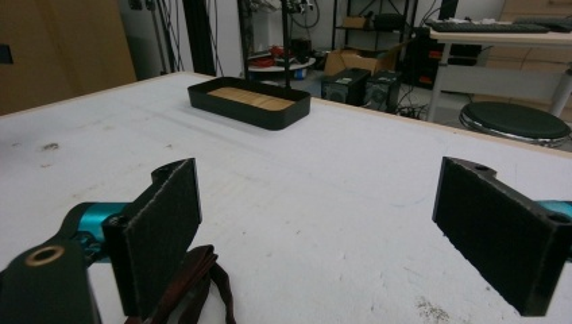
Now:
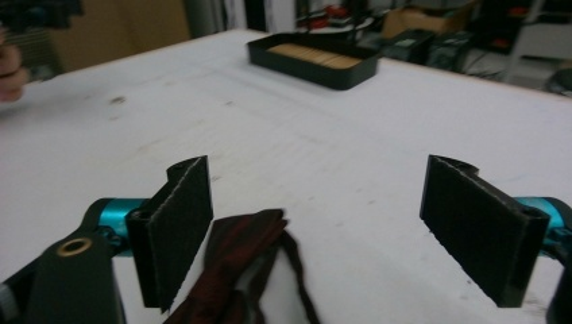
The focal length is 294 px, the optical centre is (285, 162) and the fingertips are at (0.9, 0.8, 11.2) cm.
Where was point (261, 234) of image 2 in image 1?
[191, 269]
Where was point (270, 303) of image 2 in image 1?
out of view
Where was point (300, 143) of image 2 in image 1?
[236, 182]
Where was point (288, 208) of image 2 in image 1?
[217, 244]
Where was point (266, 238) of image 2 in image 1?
[196, 273]
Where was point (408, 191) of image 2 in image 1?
[331, 219]
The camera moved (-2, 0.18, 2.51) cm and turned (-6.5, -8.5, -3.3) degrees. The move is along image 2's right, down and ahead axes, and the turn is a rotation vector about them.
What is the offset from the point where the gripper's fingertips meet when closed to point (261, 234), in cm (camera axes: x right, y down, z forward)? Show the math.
Same point in image 1: (191, 269)
Lens distortion: small
Corrected for the turn = (191, 269) rotated by (6.5, 8.5, 3.3) degrees = (235, 226)
Parallax in x = 235 − 261 = -26 px
Pixels from centre = 235 − 285 = -50 px
Depth = (focal length × move right − pixels from centre × move ahead) ÷ parallax = (294 × (-2) − (-50) × 2.51) ÷ (-26) = (-588 − (-125.5)) ÷ (-26) = -462.5 ÷ (-26) = 17.8 cm
Right of the camera = (x − centre x) × depth ÷ focal length = (261 − 285) × 17.8 ÷ 294 = -1.5 cm
Down from the camera = (y − centre y) × depth ÷ focal length = (234 − 162) × 17.8 ÷ 294 = 4.4 cm
From the fingertips = (right, down, depth) − fingertips = (-1.5, 4.4, 17.8) − (0.9, 0.8, 11.2) = (-2.4, 3.6, 6.6) cm
Would closing now pinch that exact spot? no
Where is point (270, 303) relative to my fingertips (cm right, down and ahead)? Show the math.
Same point in image 1: out of view, so can't triangulate
Depth by eye ≈ 16.3 cm
Right of the camera = (x − centre x) × depth ÷ focal length = (270 − 285) × 16.3 ÷ 294 = -0.8 cm
Down from the camera = (y − centre y) × depth ÷ focal length = (303 − 162) × 16.3 ÷ 294 = 7.8 cm
From the fingertips = (right, down, depth) − fingertips = (-0.8, 7.8, 16.3) − (0.9, 0.8, 11.2) = (-1.7, 7.0, 5.1) cm
Would closing now pinch that exact spot? no
